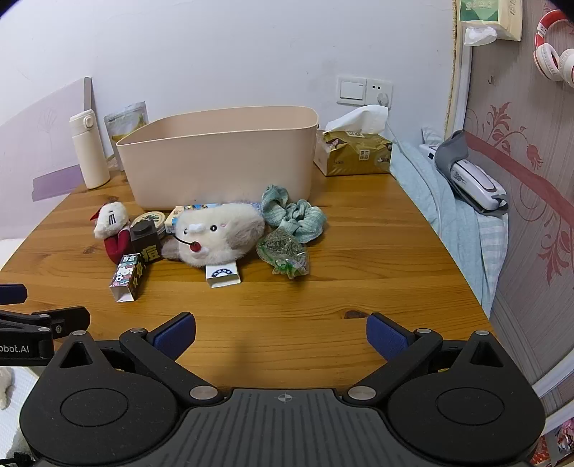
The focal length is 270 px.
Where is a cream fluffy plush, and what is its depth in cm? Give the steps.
Location: (220, 234)
Opposite edges: (208, 208), (216, 264)
Apparent span = √((216 − 208)² + (264 − 208)²) = 57 px
True span ≈ 5.6 cm
Distance from the camera = focal length × true span / apparent span = 270 × 5.6 / 57 = 26.5 cm
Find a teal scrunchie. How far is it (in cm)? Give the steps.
Location: (297, 224)
Opposite edges: (262, 198), (322, 232)
Apparent span = √((322 − 262)² + (232 − 198)²) = 69 px
True span ≈ 7.9 cm
Distance from the camera = focal length × true span / apparent span = 270 × 7.9 / 69 = 30.9 cm
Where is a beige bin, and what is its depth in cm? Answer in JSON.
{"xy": [222, 155], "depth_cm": 30.8}
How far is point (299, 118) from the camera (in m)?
0.446
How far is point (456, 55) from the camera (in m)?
0.546
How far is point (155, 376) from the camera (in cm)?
6.3
